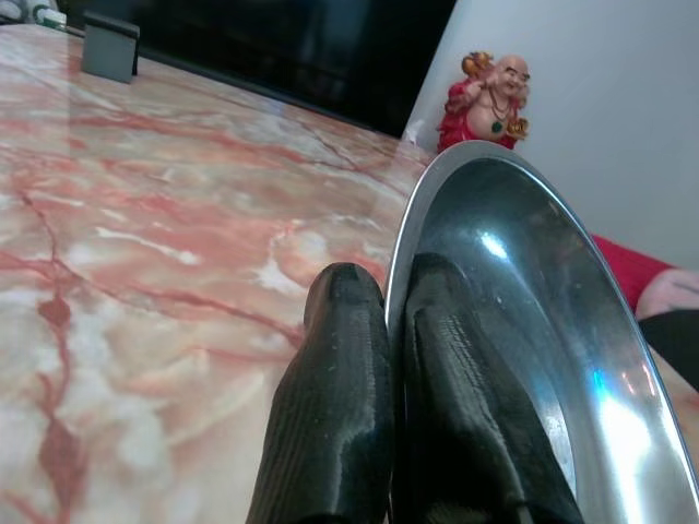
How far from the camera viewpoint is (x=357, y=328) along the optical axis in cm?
7.1

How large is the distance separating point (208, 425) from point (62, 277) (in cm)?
13.5

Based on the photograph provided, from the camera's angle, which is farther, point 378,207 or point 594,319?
point 378,207

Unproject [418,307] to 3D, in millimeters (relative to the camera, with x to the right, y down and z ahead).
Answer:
(12, 8, 80)

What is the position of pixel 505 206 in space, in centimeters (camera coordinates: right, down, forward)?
(6.1, -2.2, 17.8)

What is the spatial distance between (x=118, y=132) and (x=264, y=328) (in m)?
0.333

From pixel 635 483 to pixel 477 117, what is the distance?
1.434 meters

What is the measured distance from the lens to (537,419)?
0.202 feet

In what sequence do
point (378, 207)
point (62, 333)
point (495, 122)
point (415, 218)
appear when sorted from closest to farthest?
point (415, 218) → point (62, 333) → point (378, 207) → point (495, 122)

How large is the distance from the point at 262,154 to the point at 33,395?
0.437m

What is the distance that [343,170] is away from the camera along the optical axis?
644 mm

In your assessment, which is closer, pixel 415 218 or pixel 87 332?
pixel 415 218

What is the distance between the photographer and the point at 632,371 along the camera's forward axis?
0.210 meters

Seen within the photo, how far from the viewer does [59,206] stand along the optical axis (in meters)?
0.325

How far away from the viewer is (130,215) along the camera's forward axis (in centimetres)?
34.8

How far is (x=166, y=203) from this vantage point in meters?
0.382

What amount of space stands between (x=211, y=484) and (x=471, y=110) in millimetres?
1482

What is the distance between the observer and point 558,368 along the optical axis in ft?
0.666

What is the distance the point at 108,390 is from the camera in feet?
0.692

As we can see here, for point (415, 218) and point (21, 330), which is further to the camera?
point (21, 330)

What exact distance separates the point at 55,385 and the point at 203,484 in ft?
0.275

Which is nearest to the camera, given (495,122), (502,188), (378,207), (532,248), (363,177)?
(502,188)

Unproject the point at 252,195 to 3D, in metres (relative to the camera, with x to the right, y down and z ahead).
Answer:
(-0.104, -0.069, 0.457)
